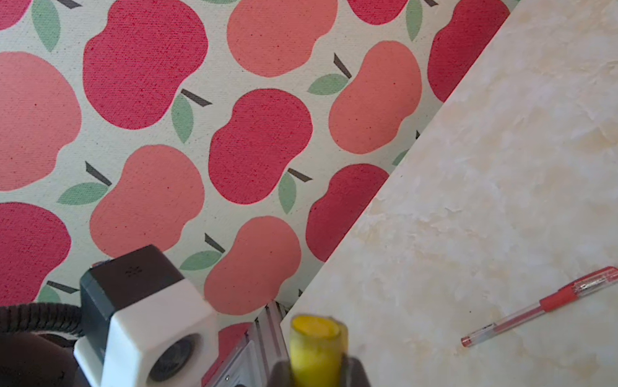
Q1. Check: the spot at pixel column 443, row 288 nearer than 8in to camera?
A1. No

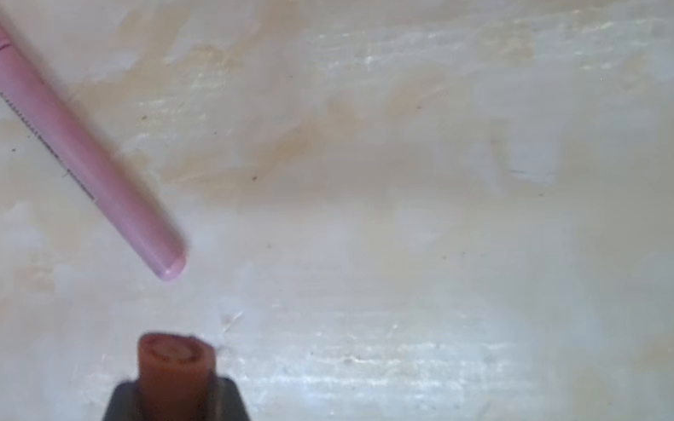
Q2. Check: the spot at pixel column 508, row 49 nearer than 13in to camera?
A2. Yes

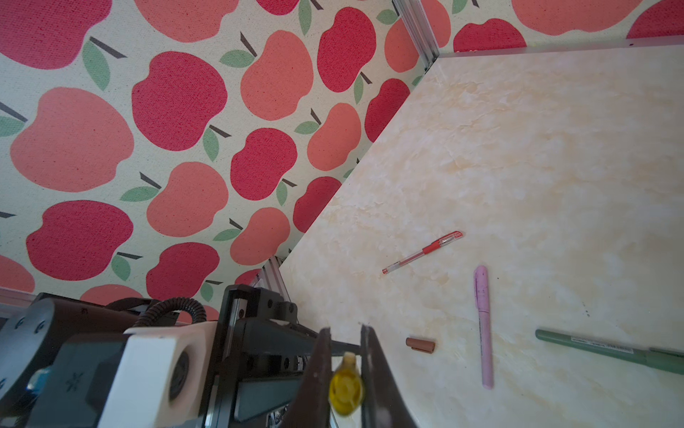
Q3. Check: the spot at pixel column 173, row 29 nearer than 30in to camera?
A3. Yes

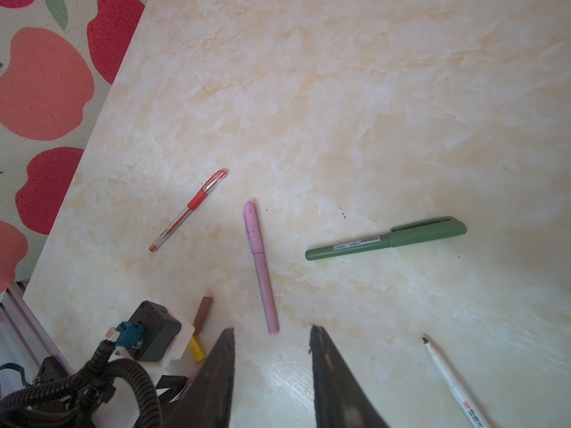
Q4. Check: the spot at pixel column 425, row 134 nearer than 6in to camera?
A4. No

